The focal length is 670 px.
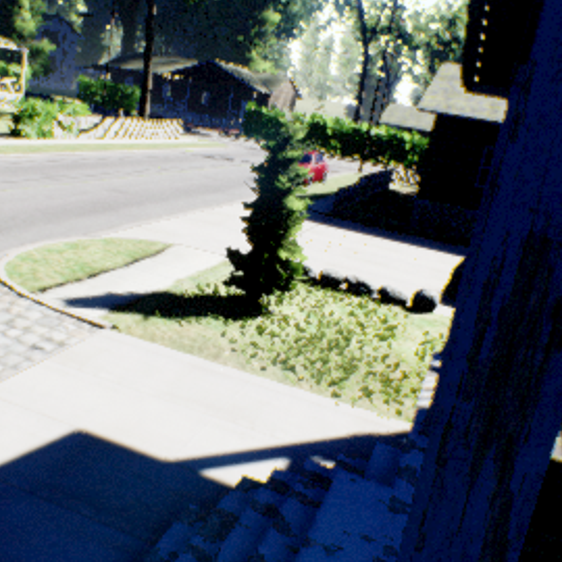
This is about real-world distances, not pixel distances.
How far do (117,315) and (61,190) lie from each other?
37.0 feet

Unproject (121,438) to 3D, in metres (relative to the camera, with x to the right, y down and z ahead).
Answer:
(-1.79, 1.74, 7.38)

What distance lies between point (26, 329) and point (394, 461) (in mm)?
5998

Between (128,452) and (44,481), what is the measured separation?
1005mm

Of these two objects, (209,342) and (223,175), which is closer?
(209,342)

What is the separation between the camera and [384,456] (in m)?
6.07

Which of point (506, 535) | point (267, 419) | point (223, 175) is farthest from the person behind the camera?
point (223, 175)

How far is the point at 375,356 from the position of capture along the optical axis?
37.3 feet

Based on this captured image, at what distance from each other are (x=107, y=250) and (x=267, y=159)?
14.4ft

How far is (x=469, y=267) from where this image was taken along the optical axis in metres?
6.02

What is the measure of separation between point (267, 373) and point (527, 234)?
8.95m

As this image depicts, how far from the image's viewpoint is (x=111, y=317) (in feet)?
34.9

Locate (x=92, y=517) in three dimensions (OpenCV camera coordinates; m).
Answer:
(-1.72, 2.13, 6.00)

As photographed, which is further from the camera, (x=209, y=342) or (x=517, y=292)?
(x=209, y=342)

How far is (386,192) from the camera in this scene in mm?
37267

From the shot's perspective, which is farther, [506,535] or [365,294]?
[365,294]

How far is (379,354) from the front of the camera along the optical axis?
1161cm

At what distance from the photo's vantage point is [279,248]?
482 inches

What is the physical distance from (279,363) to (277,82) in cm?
6879

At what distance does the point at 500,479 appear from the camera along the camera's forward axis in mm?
1173

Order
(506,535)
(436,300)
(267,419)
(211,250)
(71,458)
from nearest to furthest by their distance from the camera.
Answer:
(506,535) < (71,458) < (267,419) < (436,300) < (211,250)

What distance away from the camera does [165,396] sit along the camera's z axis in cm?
854

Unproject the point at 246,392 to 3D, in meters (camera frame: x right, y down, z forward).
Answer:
(-0.49, 1.51, 9.14)
